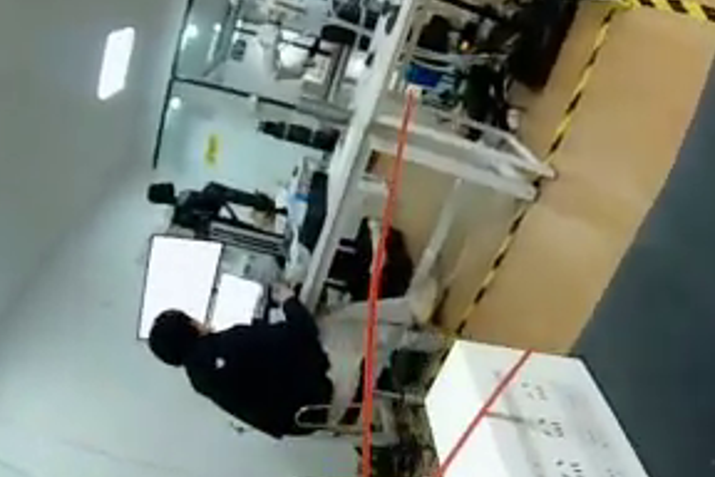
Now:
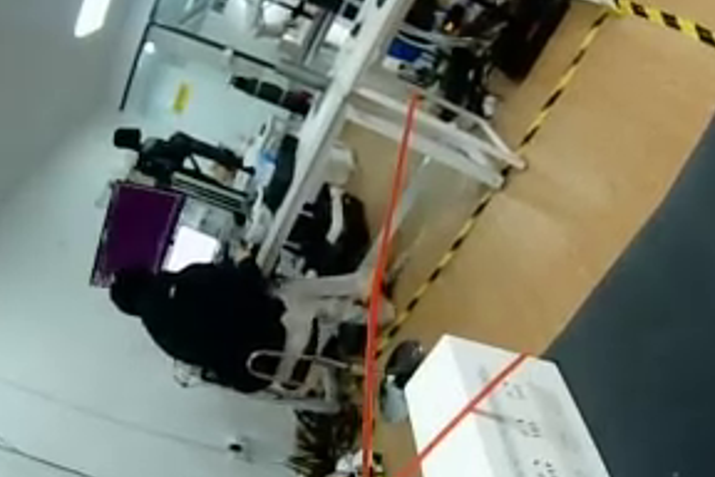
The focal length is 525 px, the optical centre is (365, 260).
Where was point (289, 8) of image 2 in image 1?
[304, 48]
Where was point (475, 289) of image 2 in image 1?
[520, 304]
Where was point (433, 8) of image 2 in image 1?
[446, 30]
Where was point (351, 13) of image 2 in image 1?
[364, 44]
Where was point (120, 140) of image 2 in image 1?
[154, 196]
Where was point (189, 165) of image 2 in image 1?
[226, 213]
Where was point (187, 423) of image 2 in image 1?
[247, 468]
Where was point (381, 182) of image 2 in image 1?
[417, 209]
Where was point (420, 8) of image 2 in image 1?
[434, 31]
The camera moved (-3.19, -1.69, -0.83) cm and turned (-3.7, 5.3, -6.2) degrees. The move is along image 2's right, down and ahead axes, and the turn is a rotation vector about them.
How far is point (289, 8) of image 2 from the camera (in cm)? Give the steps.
Same point in image 1: (304, 48)
Lens distortion: too large to triangulate
Estimated depth ≈ 297.8 cm
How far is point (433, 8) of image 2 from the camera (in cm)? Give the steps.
Same point in image 1: (446, 30)
Lens distortion: too large to triangulate
Estimated depth ≈ 293.9 cm
